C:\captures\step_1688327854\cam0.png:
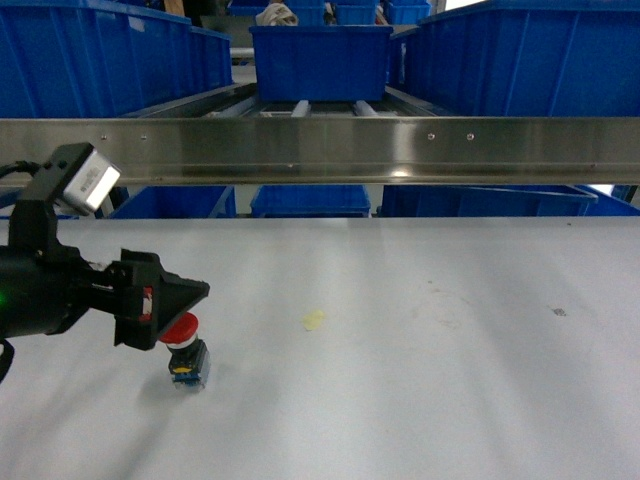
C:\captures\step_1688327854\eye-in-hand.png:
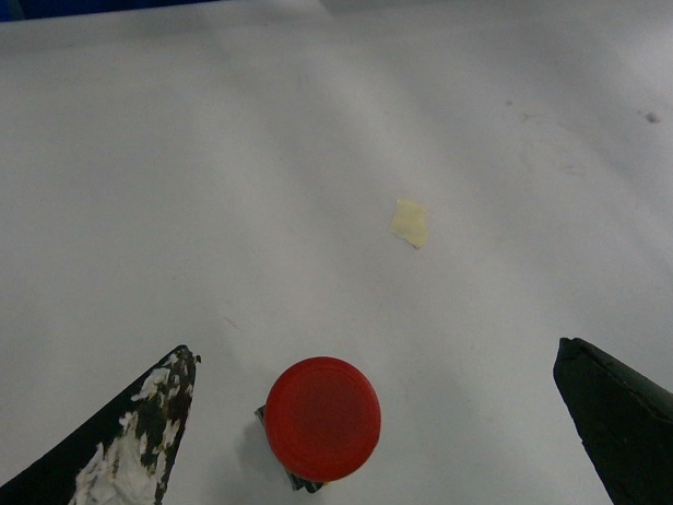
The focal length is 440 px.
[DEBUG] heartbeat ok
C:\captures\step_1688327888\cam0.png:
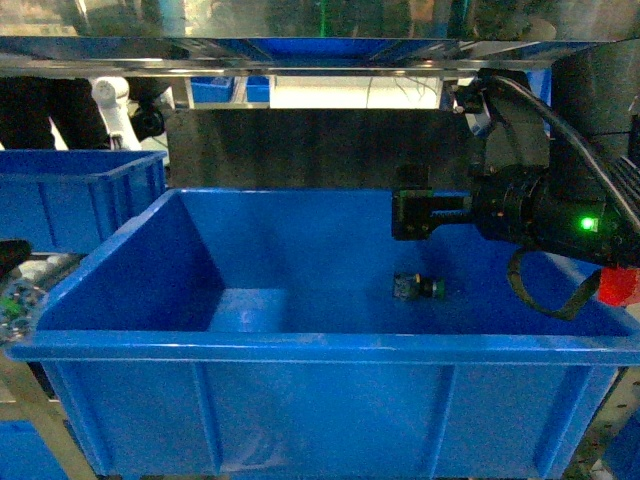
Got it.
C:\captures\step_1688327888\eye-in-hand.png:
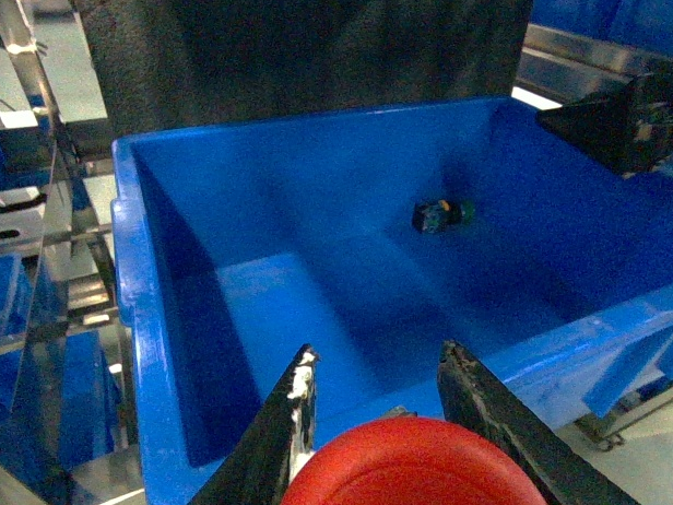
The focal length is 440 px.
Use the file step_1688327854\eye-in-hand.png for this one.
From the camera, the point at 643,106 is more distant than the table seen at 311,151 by 5 in.
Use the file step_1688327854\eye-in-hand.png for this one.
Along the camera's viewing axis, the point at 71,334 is 8 in out.
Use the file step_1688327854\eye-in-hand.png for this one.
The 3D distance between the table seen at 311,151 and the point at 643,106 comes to 13 in.
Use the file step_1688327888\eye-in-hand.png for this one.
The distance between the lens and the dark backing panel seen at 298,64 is 17 in.
